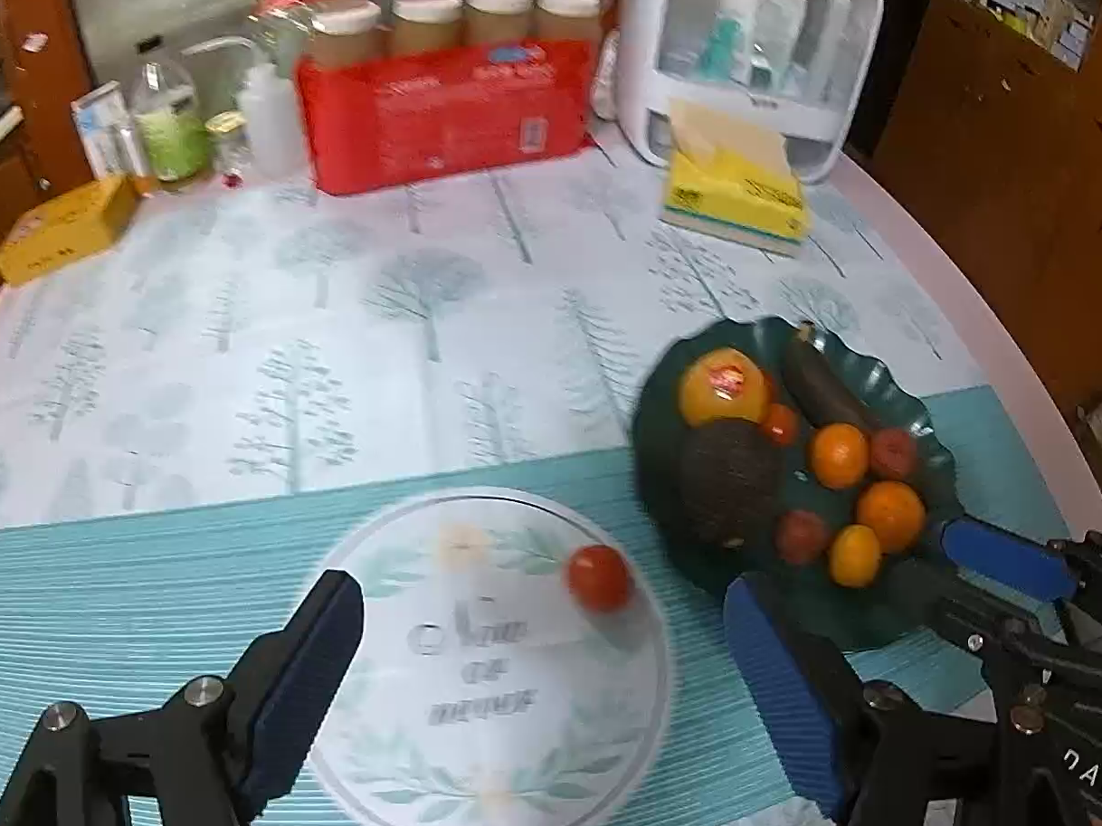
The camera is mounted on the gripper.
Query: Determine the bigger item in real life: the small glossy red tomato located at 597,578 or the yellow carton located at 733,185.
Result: the yellow carton
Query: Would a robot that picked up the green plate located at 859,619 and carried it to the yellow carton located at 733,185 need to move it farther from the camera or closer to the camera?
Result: farther
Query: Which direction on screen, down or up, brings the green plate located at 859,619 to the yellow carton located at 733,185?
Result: up
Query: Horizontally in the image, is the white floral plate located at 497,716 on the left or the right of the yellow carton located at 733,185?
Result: left
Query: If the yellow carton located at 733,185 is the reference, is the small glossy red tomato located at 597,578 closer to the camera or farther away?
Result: closer
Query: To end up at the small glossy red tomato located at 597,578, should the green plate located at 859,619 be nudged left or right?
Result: left
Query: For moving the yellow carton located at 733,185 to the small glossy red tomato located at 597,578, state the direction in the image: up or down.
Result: down
